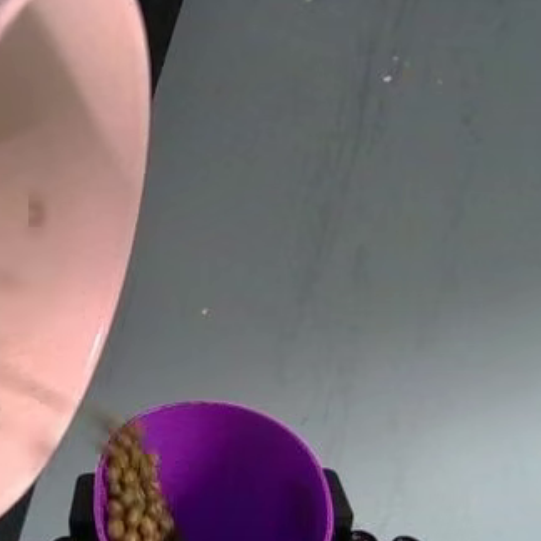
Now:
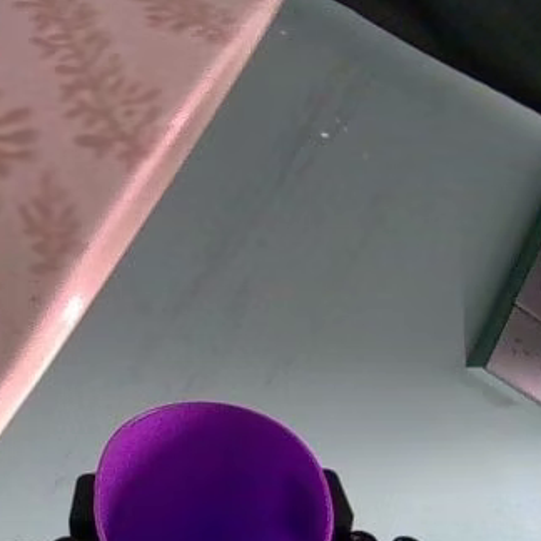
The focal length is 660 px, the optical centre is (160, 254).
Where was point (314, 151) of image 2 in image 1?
[383, 97]
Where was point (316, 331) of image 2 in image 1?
[452, 275]
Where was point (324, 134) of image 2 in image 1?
[387, 77]
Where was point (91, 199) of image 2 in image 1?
out of view
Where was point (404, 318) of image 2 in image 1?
out of view
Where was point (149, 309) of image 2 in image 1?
[273, 312]
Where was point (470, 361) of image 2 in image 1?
out of view
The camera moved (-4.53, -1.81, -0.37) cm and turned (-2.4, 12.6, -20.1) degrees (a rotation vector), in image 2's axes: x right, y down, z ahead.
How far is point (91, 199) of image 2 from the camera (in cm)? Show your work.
Same point in image 1: out of view, so can't triangulate
Depth ≈ 8.8 cm
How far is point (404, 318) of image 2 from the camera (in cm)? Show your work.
Same point in image 1: out of view, so can't triangulate
Depth ≈ 78.6 cm
